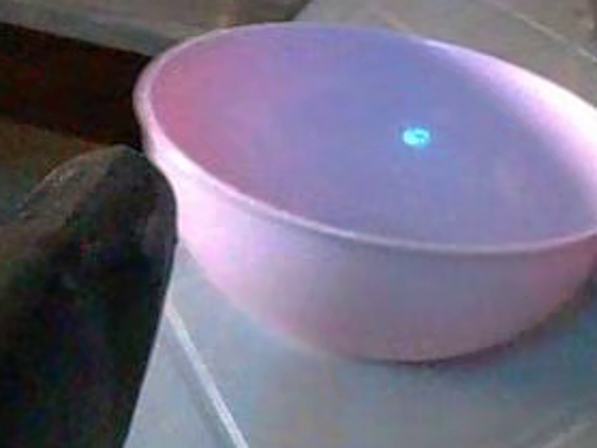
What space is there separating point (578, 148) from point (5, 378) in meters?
0.244

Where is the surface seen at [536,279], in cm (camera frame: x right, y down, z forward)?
(5.9, 1.4, 21.2)

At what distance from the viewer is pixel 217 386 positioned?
223 millimetres

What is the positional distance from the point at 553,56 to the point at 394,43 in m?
0.229

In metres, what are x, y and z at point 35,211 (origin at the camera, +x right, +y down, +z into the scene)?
(-0.024, -0.001, 0.082)

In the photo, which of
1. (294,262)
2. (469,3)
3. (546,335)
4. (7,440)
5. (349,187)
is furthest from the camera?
(469,3)

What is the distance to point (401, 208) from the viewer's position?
30.7 cm

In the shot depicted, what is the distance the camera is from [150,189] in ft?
0.305

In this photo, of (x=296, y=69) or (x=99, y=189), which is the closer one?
(x=99, y=189)

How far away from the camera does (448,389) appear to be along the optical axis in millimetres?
235

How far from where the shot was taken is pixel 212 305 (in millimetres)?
250

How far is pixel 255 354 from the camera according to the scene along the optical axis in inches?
9.25

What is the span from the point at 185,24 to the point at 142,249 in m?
0.389

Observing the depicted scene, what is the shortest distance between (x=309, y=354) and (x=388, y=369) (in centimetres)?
2.2

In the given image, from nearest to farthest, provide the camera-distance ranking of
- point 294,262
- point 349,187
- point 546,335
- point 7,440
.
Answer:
point 7,440 < point 294,262 < point 546,335 < point 349,187

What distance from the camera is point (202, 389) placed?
0.728ft

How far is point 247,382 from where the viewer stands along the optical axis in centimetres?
22.6

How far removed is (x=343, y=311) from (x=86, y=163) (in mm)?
133

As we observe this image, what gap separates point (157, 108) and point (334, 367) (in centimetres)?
8.8

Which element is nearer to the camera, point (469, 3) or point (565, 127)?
point (565, 127)

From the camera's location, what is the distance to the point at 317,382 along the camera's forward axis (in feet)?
0.755

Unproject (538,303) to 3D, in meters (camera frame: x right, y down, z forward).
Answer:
(0.062, 0.020, 0.222)

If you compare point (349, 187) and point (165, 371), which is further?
point (349, 187)
